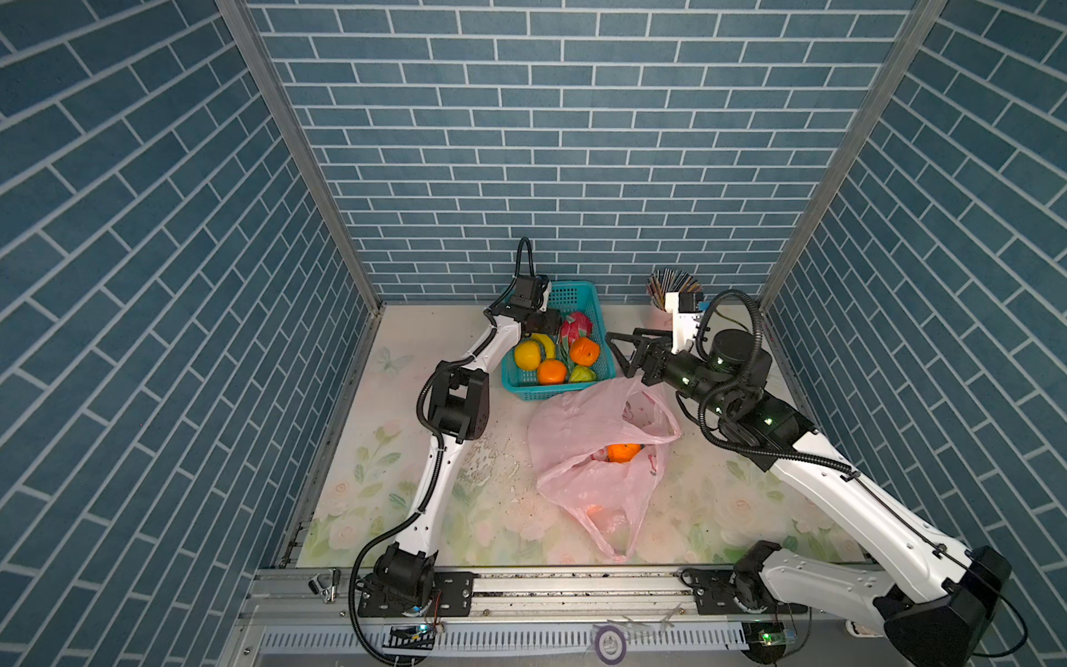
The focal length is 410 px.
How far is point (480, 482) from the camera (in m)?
0.890
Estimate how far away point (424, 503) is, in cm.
67.4
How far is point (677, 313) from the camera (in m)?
0.594
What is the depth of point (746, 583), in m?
0.663
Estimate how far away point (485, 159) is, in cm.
93.0
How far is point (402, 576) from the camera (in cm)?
65.1
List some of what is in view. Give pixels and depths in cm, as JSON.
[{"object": "aluminium base rail", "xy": [611, 605], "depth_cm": 74.7}]
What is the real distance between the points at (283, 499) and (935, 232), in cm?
134.8
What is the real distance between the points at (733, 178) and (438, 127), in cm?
68.3
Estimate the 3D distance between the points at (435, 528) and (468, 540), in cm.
15.7
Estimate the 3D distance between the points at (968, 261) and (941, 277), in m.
0.047
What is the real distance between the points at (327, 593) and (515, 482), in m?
0.390
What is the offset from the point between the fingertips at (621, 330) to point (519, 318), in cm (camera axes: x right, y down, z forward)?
-18.2, -2.8, 17.1
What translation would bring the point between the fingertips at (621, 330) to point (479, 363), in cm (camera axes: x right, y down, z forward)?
-24.2, 5.8, 4.7
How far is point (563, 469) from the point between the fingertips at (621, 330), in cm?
29.6
